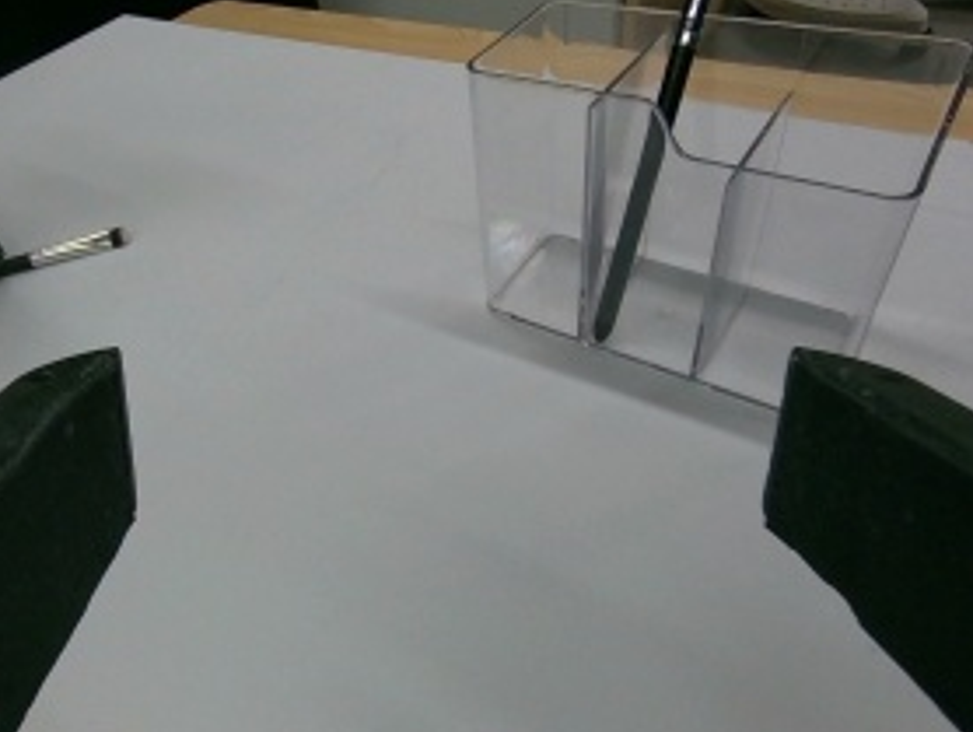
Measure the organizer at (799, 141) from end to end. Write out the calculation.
Physical span: about 12.5 cm
Opposite edges: (476, 183), (908, 226)
Apparent span = sqrt((908 - 476)^2 + (226 - 183)^2) = 434 px
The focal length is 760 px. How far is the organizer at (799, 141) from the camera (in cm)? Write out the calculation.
Distance from the camera = focal length * physical span / apparent span = 760 * 12.5 / 434 = 21.9 cm
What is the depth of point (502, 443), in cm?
25.4
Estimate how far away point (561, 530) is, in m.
0.227
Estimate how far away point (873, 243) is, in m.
0.192
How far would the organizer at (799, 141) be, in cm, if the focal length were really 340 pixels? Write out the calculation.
Distance from the camera = focal length * physical span / apparent span = 340 * 12.5 / 434 = 9.8 cm
